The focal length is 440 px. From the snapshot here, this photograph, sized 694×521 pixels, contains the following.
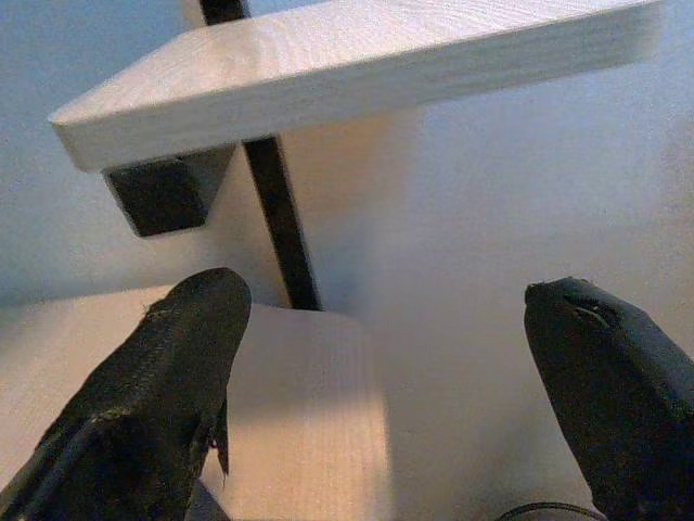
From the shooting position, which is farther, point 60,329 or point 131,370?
point 60,329

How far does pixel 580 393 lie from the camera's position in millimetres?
79

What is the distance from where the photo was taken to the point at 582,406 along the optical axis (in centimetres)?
7.8

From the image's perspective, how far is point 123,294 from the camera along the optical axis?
0.349 m

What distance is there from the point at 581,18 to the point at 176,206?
11.5 centimetres

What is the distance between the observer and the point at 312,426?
24.3 cm

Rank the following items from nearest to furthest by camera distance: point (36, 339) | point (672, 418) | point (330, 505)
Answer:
point (672, 418)
point (330, 505)
point (36, 339)

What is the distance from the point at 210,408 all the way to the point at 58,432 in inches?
0.98

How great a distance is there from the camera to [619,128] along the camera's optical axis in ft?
1.032

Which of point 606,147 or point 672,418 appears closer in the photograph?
point 672,418

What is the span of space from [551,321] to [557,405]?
16 mm

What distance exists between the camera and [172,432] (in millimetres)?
65

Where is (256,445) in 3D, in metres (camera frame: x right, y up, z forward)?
(-0.052, -0.097, 0.236)

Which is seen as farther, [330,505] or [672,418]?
[330,505]

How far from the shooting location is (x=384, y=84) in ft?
0.366

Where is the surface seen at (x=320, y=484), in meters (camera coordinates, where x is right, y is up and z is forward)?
(-0.017, -0.109, 0.218)

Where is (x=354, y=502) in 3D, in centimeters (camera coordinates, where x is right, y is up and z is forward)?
(0.0, -11.4, 21.1)

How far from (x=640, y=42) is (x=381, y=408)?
0.666ft

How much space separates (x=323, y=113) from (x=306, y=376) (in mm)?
190

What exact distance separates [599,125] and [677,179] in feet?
0.291

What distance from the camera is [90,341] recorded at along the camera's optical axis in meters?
0.312

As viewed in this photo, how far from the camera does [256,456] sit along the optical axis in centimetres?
23.1

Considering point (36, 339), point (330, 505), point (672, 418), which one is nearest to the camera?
point (672, 418)
